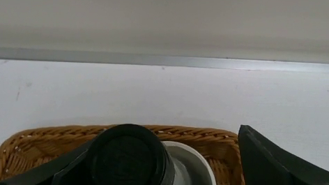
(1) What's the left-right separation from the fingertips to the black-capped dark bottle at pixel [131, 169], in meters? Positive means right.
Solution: -0.015
